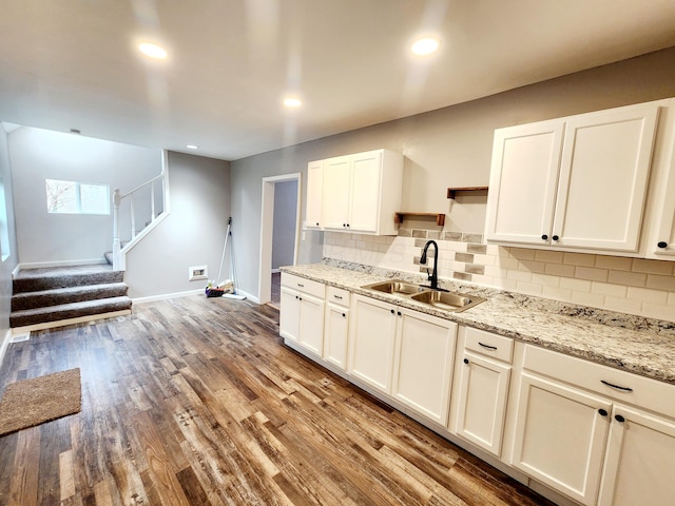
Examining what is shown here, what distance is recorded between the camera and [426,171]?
2658mm

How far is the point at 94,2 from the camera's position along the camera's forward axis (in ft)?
4.73

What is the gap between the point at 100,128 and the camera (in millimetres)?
3617

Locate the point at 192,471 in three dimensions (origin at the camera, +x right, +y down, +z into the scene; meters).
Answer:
(-0.84, 1.27, 1.71)

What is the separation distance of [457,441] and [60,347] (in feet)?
13.1

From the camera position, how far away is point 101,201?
5.38 m

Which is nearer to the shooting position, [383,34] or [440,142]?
[383,34]

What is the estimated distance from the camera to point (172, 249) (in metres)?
4.96

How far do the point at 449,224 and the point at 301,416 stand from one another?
6.41 ft

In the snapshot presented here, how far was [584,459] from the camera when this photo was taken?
1433mm

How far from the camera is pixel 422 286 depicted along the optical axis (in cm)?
255

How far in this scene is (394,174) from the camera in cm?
275

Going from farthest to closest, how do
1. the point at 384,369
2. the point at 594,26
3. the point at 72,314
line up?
1. the point at 72,314
2. the point at 384,369
3. the point at 594,26

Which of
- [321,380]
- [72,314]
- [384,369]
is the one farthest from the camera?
[72,314]

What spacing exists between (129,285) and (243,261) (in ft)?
5.73

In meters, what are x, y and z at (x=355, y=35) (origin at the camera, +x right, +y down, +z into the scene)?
(0.10, -1.19, 1.60)

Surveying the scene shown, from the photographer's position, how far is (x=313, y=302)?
289 centimetres

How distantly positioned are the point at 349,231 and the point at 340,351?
116 centimetres

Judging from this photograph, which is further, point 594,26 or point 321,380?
point 321,380

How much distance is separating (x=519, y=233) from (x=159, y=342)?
12.2 ft

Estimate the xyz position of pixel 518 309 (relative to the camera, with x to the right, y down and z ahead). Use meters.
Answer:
(1.24, 0.39, 2.01)

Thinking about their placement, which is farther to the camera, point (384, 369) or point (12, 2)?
point (384, 369)

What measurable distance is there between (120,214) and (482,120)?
6205 millimetres
